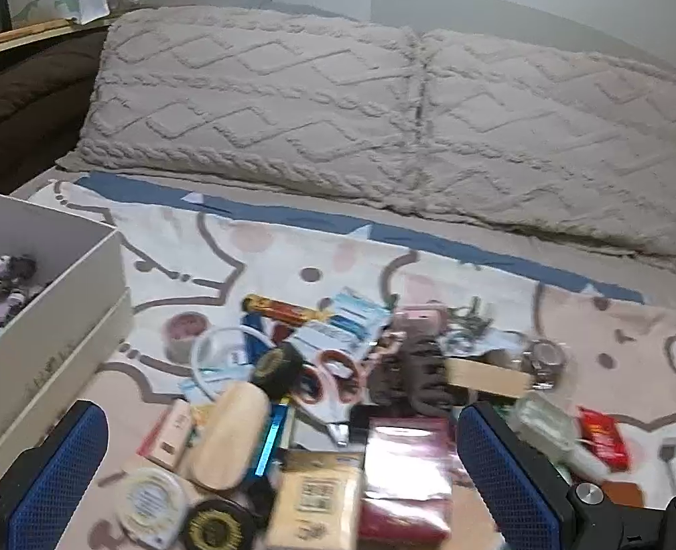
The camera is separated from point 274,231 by 512 millimetres.
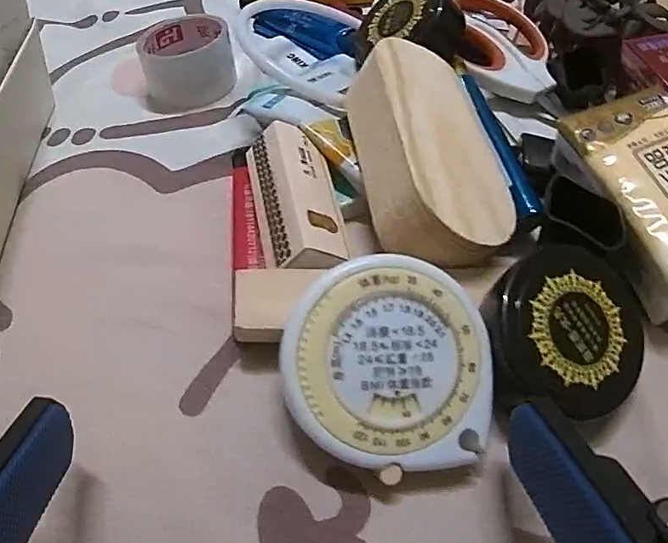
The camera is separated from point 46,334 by 148 millimetres.
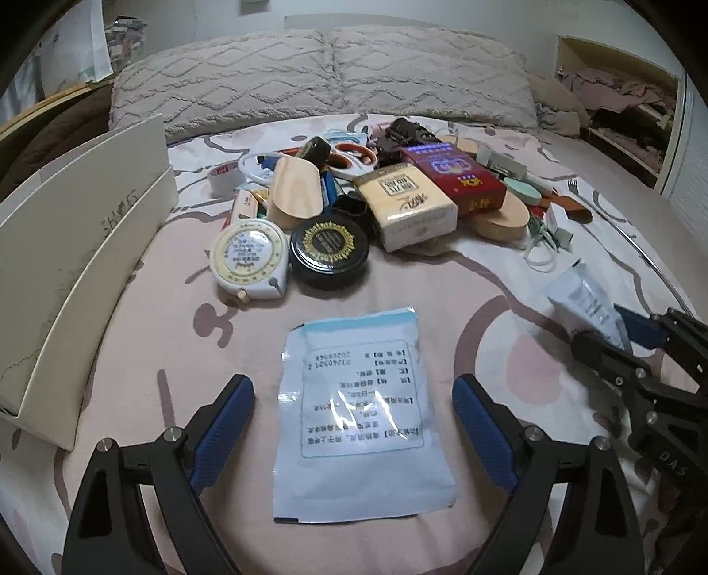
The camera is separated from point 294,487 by 90 millimetres.
